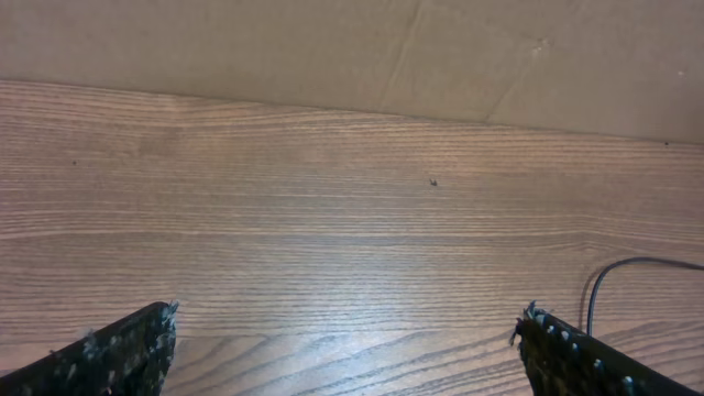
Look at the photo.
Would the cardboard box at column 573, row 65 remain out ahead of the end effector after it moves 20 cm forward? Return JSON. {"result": true}
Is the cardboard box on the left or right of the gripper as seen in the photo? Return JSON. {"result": "right"}
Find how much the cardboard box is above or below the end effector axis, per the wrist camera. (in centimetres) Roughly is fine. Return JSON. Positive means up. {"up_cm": 3}
